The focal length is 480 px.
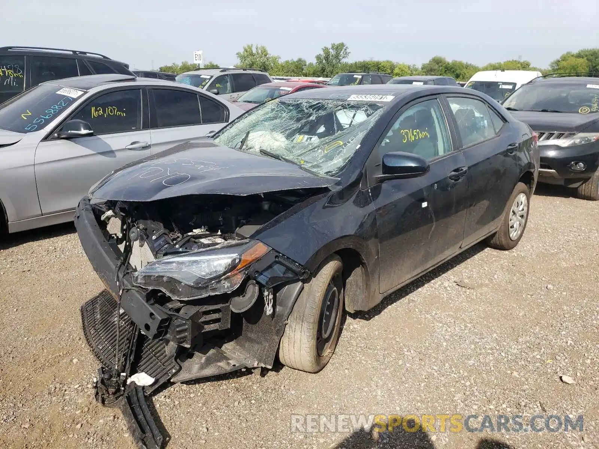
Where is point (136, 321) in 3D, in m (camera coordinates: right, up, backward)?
(-0.85, -0.51, -2.50)

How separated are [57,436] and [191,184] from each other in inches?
59.1

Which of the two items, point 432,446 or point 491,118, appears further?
point 491,118

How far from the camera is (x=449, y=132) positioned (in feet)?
12.8

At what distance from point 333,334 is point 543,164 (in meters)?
5.47

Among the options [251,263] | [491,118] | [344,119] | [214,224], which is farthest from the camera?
[491,118]

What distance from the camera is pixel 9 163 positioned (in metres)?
4.60

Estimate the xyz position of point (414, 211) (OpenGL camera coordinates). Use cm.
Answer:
(82, 9, -338)

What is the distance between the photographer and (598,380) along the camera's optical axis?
3049 millimetres

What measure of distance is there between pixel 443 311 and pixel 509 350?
2.04 feet

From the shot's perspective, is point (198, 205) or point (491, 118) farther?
point (491, 118)

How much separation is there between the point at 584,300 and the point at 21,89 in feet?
28.3

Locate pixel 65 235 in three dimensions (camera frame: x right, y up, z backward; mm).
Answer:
(-2569, -117, -5238)

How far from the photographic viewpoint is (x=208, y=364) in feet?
8.75

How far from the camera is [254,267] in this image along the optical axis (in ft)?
8.09

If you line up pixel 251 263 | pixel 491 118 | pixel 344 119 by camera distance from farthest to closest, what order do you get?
pixel 491 118
pixel 344 119
pixel 251 263

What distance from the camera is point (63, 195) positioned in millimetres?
4980

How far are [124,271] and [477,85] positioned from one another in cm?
1244

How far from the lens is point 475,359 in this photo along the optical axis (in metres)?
3.26

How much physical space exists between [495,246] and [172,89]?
4273 mm

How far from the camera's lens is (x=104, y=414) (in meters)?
2.64

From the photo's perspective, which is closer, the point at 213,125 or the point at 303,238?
the point at 303,238

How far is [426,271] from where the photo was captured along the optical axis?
12.5ft
